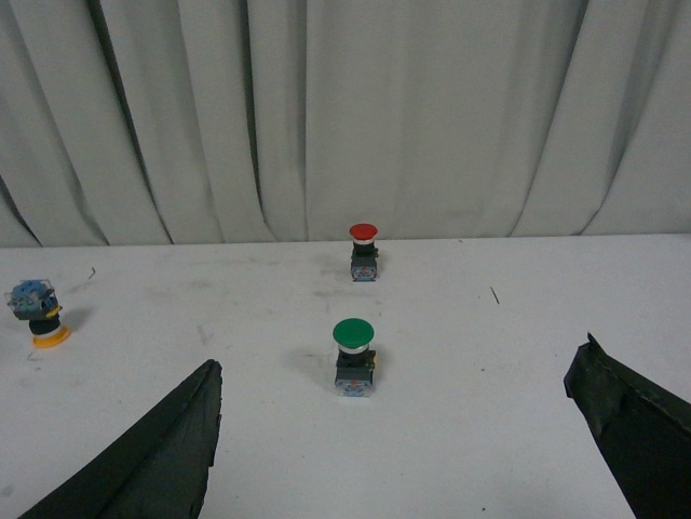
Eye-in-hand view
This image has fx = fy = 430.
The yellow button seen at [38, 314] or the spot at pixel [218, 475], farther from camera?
I think the yellow button seen at [38, 314].

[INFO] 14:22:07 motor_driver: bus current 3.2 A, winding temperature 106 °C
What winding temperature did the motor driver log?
106 °C

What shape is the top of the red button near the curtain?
Its top is a round, flat disc.

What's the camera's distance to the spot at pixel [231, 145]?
It's roughly 59 cm from the lens.

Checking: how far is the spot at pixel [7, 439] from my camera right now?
Roughly 40 cm.

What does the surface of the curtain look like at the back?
The pale grey curtain hangs in long folds.

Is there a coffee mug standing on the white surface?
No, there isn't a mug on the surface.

